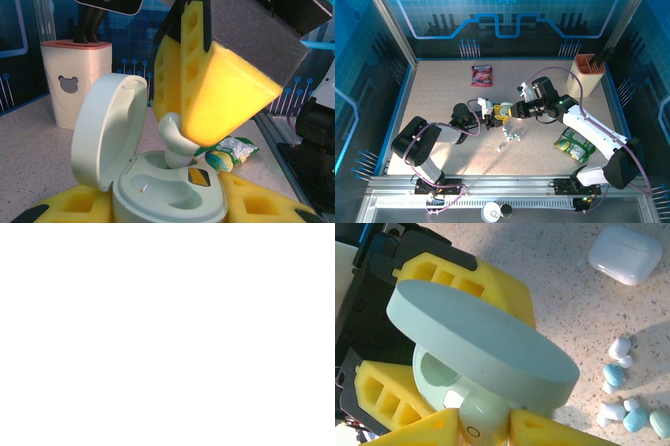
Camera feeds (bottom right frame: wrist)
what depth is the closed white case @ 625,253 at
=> 0.26 metres
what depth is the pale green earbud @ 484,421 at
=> 0.08 metres
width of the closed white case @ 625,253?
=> 0.06 metres
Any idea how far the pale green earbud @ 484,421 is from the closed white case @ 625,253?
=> 0.23 metres
